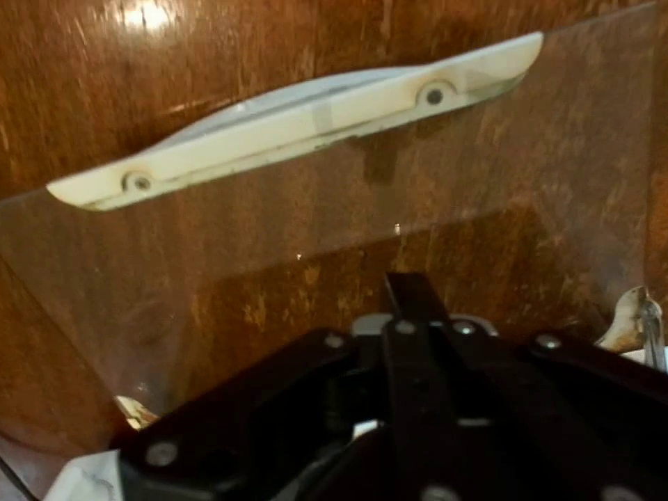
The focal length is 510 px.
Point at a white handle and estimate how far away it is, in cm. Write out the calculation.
Location: (307, 131)
Opposite edges: (50, 192), (541, 48)
Size in pixels = sqrt((541 - 50)^2 + (192 - 48)^2) = 512 px
Actual size: about 19.3 cm
Depth = focal length * actual size / size in pixels = 510 * 19.3 / 512 = 19.2 cm
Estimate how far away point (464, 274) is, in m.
0.263
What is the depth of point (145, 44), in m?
0.213
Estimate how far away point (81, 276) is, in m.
0.275
